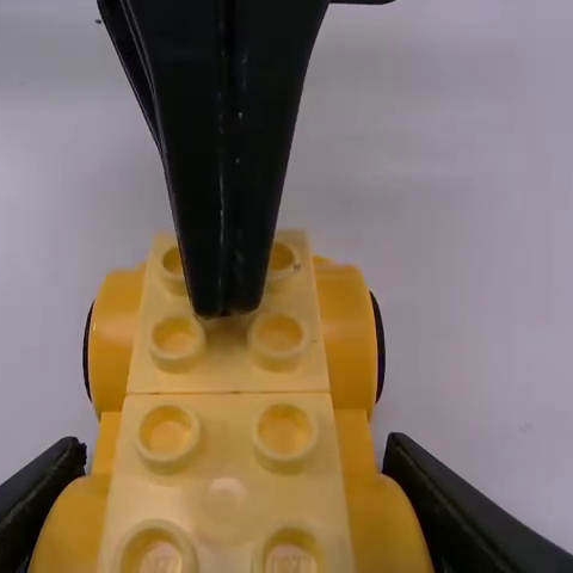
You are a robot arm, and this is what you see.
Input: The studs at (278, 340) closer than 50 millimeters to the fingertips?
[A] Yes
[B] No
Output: A
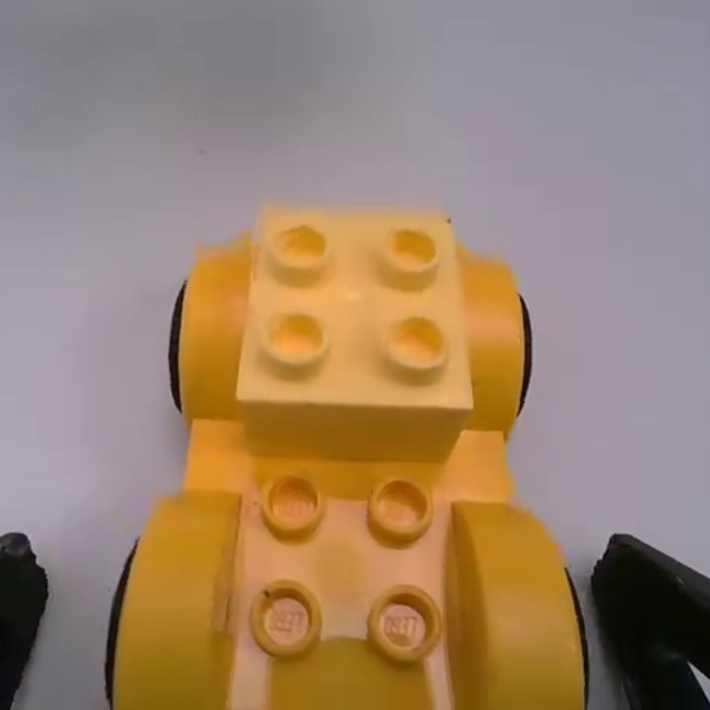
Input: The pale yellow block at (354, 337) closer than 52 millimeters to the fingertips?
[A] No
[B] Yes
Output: B
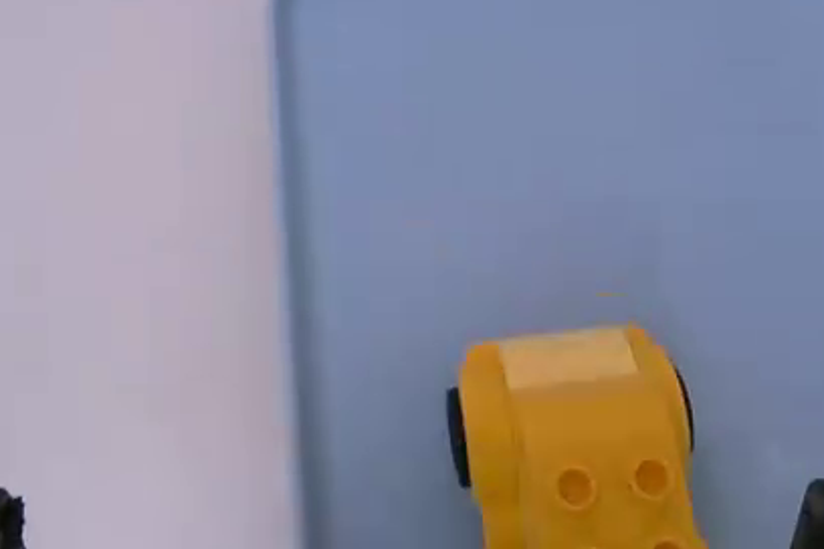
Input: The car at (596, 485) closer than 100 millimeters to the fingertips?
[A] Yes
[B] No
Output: A
